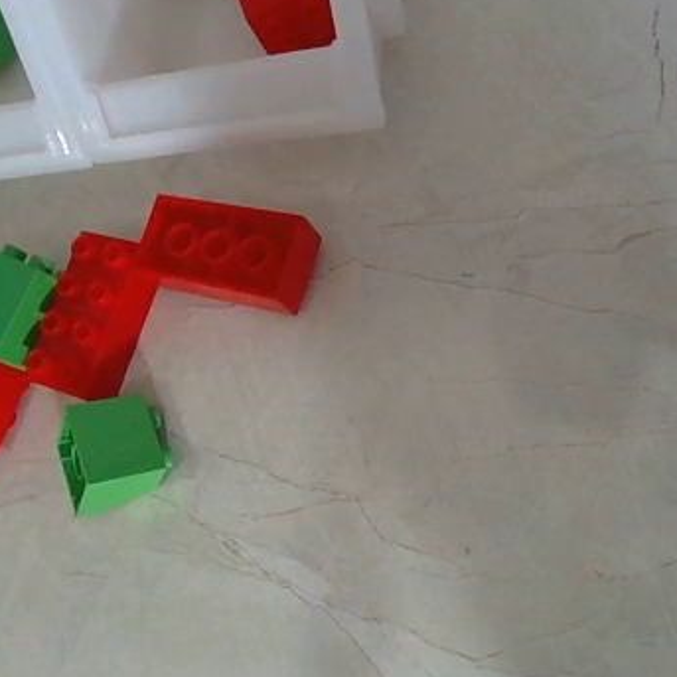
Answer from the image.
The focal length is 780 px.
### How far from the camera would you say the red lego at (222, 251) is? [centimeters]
28.2

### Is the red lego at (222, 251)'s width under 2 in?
yes

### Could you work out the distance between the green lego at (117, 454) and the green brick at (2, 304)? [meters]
0.079

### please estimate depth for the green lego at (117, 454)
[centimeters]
27.1

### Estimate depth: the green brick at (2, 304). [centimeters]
29.7

